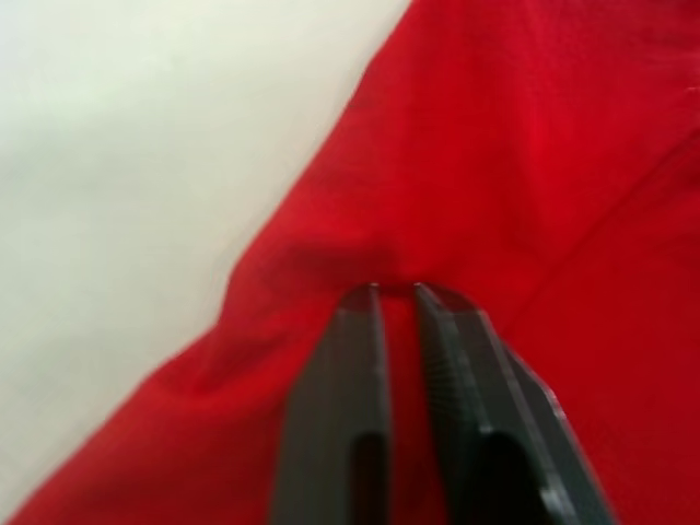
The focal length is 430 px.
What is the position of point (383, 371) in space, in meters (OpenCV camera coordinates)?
(0.005, 0.016, 0.062)

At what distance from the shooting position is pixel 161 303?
0.309 feet

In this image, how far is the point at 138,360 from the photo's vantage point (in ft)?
0.297

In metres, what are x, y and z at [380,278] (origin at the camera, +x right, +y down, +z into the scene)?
(0.007, 0.004, 0.095)

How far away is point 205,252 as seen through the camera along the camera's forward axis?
0.097m

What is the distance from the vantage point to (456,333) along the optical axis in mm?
72

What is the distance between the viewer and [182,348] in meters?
0.091

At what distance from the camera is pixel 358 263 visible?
0.095 meters

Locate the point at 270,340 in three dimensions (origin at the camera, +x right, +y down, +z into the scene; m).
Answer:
(-0.017, 0.017, 0.092)

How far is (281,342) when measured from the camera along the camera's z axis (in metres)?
0.091

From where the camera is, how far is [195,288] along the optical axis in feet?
0.309

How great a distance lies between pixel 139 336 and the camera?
92 millimetres
